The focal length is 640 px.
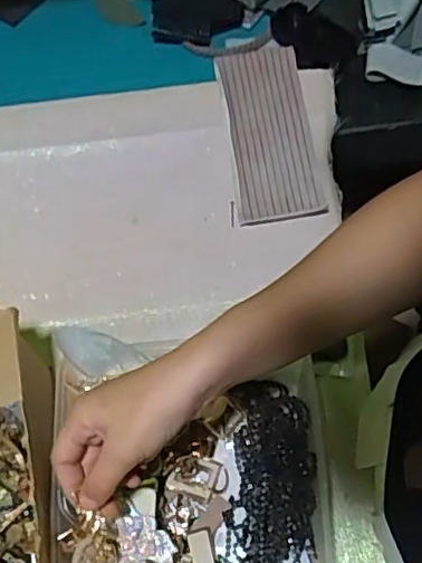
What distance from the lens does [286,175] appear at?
2.049 ft

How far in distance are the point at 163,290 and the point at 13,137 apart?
0.212 m

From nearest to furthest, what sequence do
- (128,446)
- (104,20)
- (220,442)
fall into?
(128,446) < (220,442) < (104,20)

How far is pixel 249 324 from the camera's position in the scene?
383 mm

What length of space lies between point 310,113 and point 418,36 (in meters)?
0.254

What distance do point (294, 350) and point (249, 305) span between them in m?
0.040

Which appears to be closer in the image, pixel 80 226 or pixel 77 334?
pixel 77 334

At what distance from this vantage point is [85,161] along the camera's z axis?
654 mm

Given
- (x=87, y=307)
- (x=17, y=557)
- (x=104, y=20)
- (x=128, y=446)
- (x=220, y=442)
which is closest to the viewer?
(x=128, y=446)

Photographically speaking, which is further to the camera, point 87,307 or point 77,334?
point 87,307

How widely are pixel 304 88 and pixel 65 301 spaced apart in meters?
0.311

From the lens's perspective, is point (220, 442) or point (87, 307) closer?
point (220, 442)

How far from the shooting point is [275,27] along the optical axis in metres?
0.874

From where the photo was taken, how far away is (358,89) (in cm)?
82.8

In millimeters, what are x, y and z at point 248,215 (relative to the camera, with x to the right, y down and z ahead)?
(36, -58, 615)

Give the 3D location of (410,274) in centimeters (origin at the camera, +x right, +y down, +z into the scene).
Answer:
(12.4, -0.3, 39.9)

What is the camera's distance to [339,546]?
475 mm

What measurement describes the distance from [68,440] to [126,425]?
4.7 cm

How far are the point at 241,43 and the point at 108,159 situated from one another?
33.4cm

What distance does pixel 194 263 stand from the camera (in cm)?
60.8

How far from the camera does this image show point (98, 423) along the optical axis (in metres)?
0.378

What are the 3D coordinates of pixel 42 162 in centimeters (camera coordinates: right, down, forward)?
(-15.8, -10.7, 65.4)

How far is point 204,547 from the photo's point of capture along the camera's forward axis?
460 millimetres
